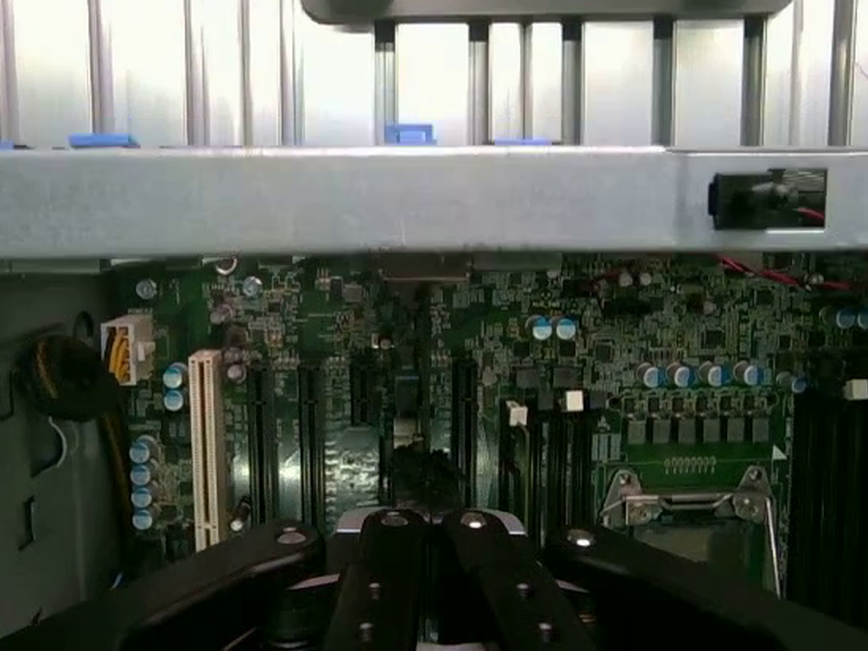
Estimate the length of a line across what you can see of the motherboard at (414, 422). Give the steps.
Actual size: about 27.4 cm
Opposite edges: (128, 422), (791, 422)
Apparent size = 791 - 128 = 663 px
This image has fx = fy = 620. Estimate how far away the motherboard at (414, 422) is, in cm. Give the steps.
Distance from the camera = focal length * actual size / apparent size = 620 * 27.4 / 663 = 25.6 cm
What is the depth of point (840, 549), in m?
0.261
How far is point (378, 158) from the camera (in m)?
0.097
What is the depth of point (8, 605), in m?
0.182
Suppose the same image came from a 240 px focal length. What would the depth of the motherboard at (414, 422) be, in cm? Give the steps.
Distance from the camera = focal length * actual size / apparent size = 240 * 27.4 / 663 = 9.9 cm
